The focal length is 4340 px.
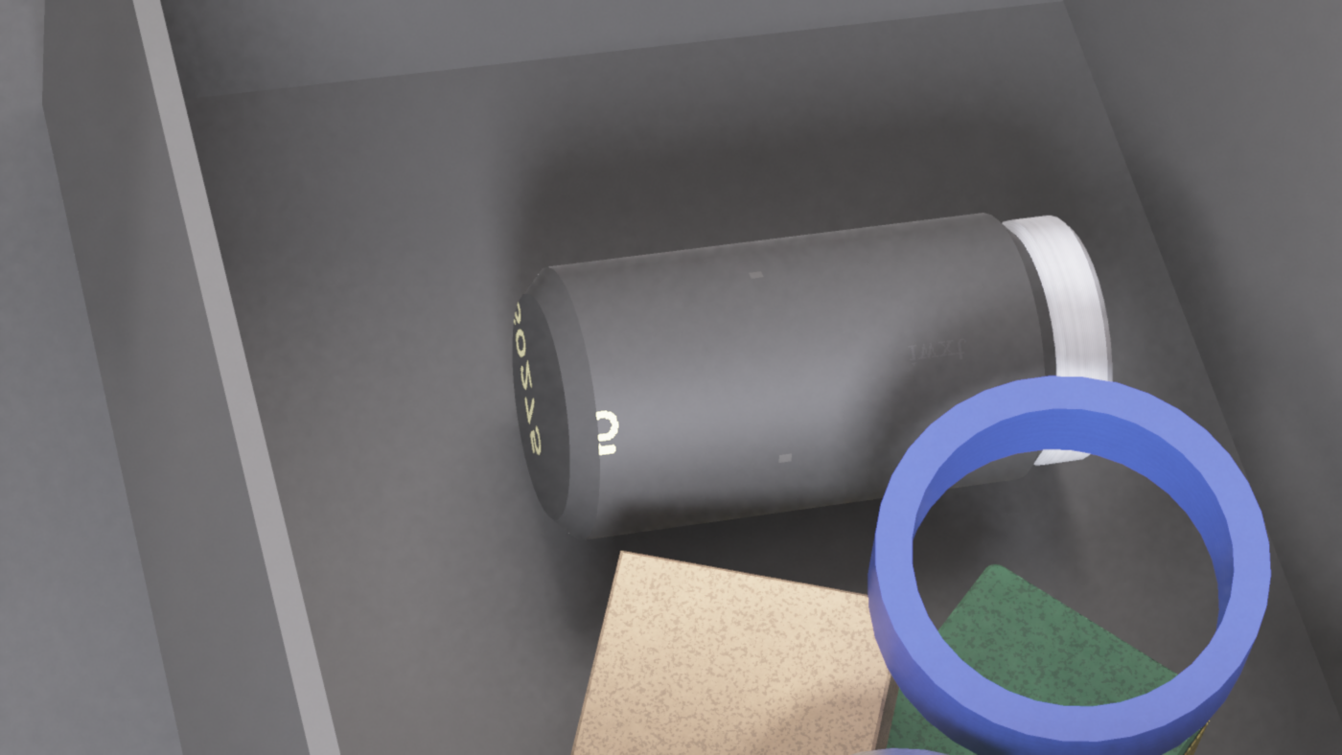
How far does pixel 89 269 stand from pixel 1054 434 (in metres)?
0.259

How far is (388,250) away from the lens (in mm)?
1165

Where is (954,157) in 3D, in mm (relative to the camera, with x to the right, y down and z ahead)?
(79, -61, 1210)

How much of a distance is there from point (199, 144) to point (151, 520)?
145mm

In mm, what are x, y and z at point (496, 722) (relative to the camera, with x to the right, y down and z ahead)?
(-44, 86, 1084)

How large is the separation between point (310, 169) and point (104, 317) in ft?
0.304

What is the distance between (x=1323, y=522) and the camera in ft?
3.652

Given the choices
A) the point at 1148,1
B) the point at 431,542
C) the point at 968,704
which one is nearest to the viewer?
the point at 968,704

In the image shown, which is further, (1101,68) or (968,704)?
(1101,68)

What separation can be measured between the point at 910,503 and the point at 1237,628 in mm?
82

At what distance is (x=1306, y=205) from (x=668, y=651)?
20.4 centimetres

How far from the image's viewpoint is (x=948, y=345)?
1090mm

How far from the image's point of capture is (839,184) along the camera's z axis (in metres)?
1.199

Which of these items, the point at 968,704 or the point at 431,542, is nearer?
the point at 968,704

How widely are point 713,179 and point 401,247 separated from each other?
91mm

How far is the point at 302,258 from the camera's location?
1.160m

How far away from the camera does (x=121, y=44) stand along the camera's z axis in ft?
3.331

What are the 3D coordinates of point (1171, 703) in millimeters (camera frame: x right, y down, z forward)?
(116, 76, 1004)

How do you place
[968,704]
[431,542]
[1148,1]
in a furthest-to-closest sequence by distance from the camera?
[1148,1] > [431,542] > [968,704]

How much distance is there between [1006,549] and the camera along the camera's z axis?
113.6cm

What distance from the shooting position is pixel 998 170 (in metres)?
1.210

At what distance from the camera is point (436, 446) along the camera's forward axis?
3.708 feet
